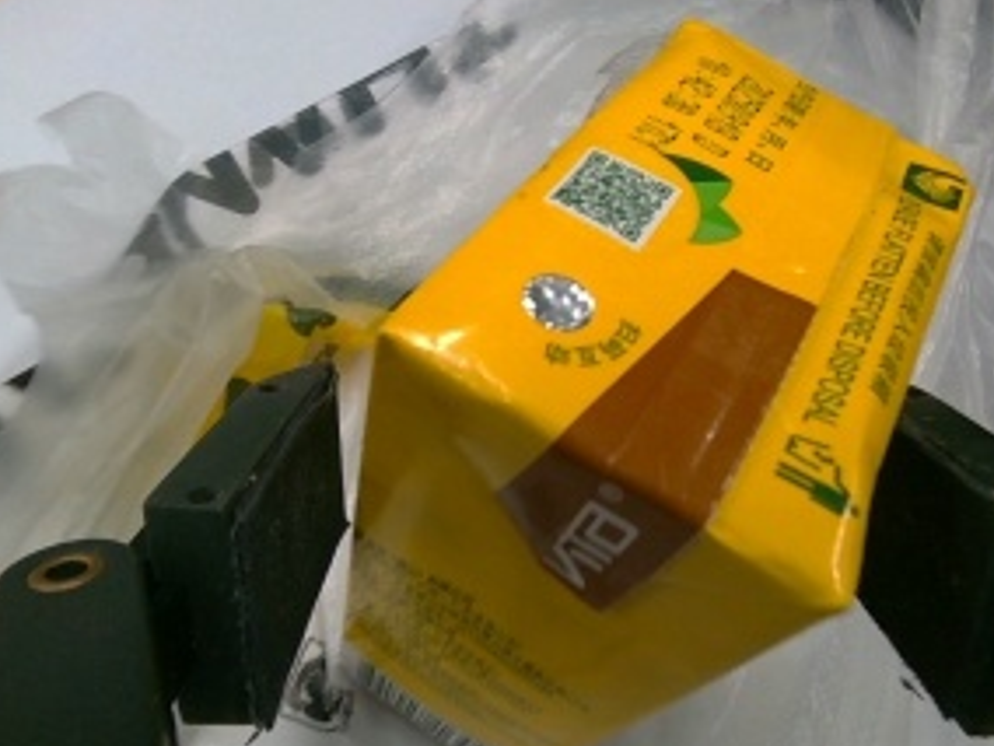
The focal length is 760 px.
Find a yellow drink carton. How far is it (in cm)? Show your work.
Pixel: (645, 355)
Endpoints: (474, 238), (842, 607)
Size in the image = √((842 − 474)² + (607 − 238)²) = 521 px
True size ≈ 4.1 cm
Depth = focal length × true size / size in the image = 760 × 4.1 / 521 = 6.0 cm
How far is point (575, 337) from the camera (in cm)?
6.1
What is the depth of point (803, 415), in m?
0.061
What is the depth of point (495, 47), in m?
0.195
